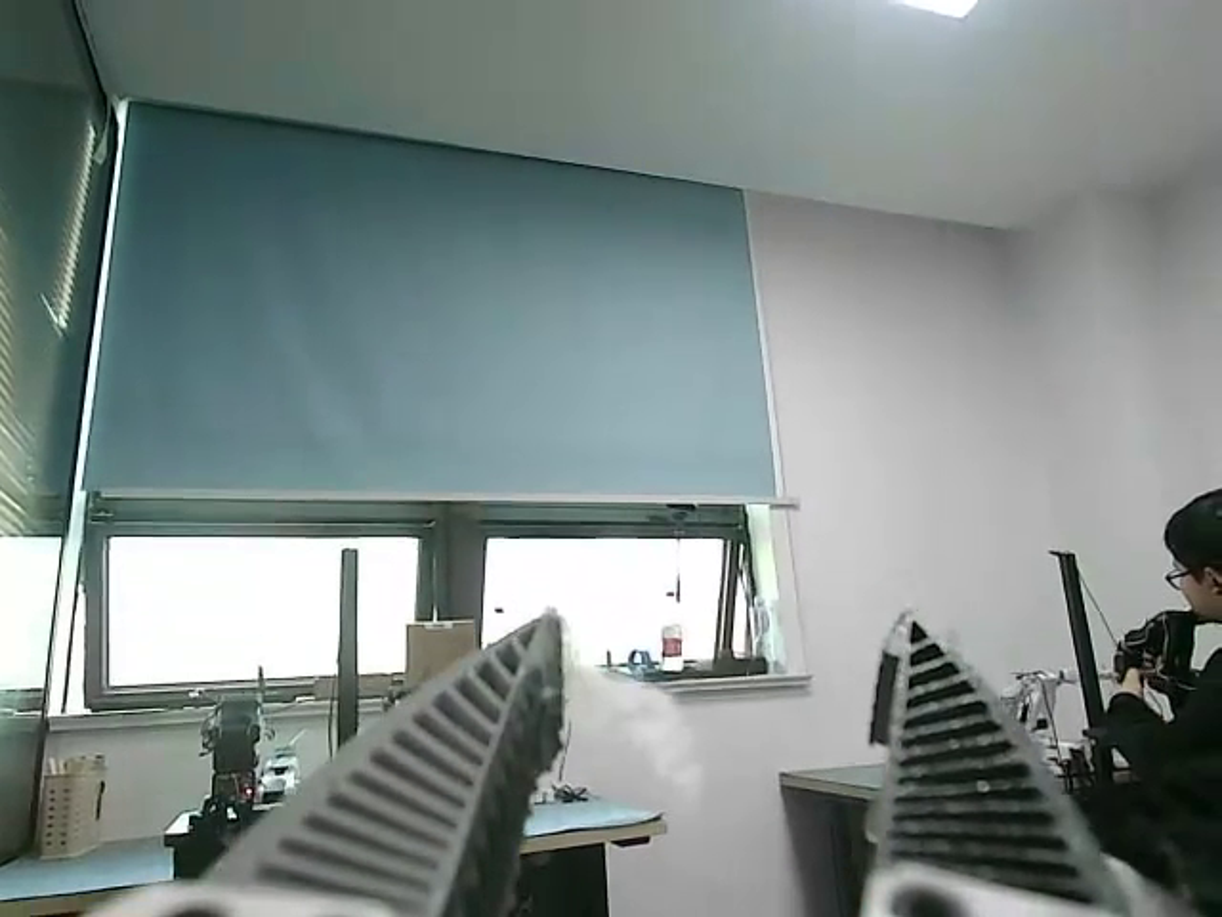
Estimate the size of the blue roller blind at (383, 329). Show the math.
True size ≈ 146.4 cm
Opposite edges: (108, 296), (763, 375)
Apparent size = √((763 − 108)² + (375 − 296)²) = 660 px
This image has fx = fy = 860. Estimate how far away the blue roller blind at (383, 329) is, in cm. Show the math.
Distance from the camera = focal length × true size ÷ apparent size = 860 × 146.4 ÷ 660 = 190.8 cm
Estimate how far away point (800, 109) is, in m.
2.013
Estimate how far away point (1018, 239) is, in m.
2.591
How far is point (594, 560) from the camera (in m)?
2.120
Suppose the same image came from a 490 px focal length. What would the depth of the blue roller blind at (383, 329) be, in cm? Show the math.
Distance from the camera = focal length × true size ÷ apparent size = 490 × 146.4 ÷ 660 = 108.7 cm
